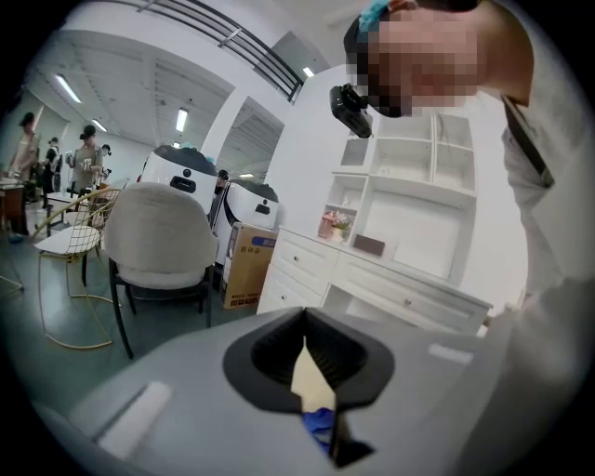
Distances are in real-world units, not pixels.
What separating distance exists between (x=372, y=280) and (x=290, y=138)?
7.010 ft

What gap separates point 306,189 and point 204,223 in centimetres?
126.4

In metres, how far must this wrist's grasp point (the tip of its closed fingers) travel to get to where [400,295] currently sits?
0.457

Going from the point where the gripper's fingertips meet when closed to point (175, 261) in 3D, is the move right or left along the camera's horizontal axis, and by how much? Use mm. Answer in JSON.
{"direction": "left", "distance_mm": 412}

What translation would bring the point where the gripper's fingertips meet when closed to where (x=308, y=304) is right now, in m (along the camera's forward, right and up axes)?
(0.502, 0.022, -0.258)

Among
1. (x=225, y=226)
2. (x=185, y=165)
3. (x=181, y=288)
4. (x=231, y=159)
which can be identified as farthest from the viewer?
(x=231, y=159)

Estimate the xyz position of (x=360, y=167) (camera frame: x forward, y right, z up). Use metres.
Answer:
(0.885, 0.412, 0.493)

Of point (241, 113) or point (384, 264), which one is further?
point (241, 113)

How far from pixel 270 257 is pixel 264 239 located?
0.539ft

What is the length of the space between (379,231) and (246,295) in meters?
1.175

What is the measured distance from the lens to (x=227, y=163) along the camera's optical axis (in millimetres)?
4801

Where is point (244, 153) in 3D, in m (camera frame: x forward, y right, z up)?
(3.781, -1.759, 2.601)

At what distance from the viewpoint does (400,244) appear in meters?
0.896

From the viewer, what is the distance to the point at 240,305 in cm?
102.8

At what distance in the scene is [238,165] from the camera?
193.01 inches

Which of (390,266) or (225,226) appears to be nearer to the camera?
(390,266)

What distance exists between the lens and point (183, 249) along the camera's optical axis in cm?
36.5

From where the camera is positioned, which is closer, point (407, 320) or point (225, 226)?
point (407, 320)

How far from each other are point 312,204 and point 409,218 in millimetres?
890

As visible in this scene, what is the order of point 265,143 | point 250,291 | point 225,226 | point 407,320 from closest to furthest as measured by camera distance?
point 407,320 → point 250,291 → point 225,226 → point 265,143

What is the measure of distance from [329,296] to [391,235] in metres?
0.703

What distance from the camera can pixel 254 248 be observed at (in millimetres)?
994

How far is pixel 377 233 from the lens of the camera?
1.006m

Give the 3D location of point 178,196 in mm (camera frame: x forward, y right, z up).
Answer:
(288, -324, 107)

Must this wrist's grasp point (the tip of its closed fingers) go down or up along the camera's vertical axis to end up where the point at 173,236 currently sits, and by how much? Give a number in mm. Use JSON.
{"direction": "up", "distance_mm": 56}

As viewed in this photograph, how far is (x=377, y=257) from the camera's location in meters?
0.874

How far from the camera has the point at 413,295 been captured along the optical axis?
37.1 cm
